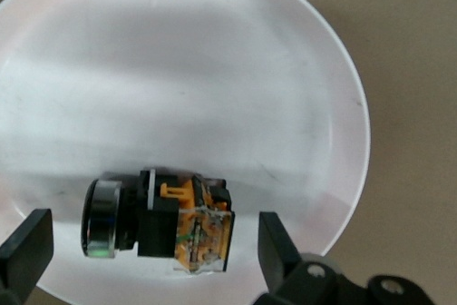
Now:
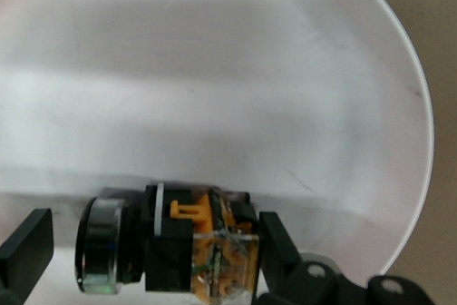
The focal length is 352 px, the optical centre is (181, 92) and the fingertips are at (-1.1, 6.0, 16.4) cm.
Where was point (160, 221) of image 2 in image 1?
[152, 198]
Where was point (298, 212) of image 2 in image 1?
[265, 196]
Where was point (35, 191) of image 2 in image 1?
[46, 171]
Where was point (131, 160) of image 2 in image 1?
[129, 147]
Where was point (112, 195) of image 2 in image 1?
[112, 177]
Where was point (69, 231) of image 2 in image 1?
[72, 209]
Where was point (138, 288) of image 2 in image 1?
[131, 253]
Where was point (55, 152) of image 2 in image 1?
[65, 139]
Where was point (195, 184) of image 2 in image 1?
[181, 171]
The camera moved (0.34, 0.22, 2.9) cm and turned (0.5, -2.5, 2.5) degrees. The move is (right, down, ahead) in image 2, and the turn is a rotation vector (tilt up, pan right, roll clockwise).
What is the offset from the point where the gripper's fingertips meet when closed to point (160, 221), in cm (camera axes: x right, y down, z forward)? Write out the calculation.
Same point in image 1: (152, 198)
Lens distortion: small
With the camera's turn undone = (152, 198) rotated by (-0.5, 2.5, -2.5) degrees = (172, 202)
Disparity in y = 202 - 221 = -19 px
Pixels from centre = 202 - 92 = 110 px
Depth = (focal length * move down - pixels from centre * move ahead) / disparity = (352 * 0.22 - 110 * 2.9) / (-19) = (77.44 - 319) / (-19) = -241.56 / (-19) = 12.7 cm
Right of the camera = (x - centre x) * depth / focal length = (160 - 181) * 12.7 / 352 = -0.8 cm
Down from the camera = (y - centre y) * depth / focal length = (221 - 92) * 12.7 / 352 = 4.7 cm
Offset = (right, down, depth) - fingertips = (-0.8, 4.7, 12.7) - (-1.1, 6.0, 16.4) = (0.3, -1.3, -3.7) cm
Between the fingers? maybe
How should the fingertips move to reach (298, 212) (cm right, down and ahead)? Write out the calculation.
Same point in image 1: (265, 196)
Lens distortion: small
With the camera's turn undone = (265, 196) rotated by (-0.5, 2.5, -2.5) degrees = (286, 196)
Disparity in y = 196 - 212 = -16 px
Pixels from centre = 196 - 92 = 104 px
Depth = (focal length * move down - pixels from centre * move ahead) / disparity = (352 * 0.22 - 104 * 2.9) / (-16) = (77.44 - 301.6) / (-16) = -224.16 / (-16) = 14.0 cm
Right of the camera = (x - centre x) * depth / focal length = (298 - 181) * 14.0 / 352 = 4.7 cm
Down from the camera = (y - centre y) * depth / focal length = (212 - 92) * 14.0 / 352 = 4.8 cm
Offset = (right, down, depth) - fingertips = (4.7, 4.8, 14.0) - (-1.1, 6.0, 16.4) = (5.8, -1.2, -2.4) cm
Between the fingers? no
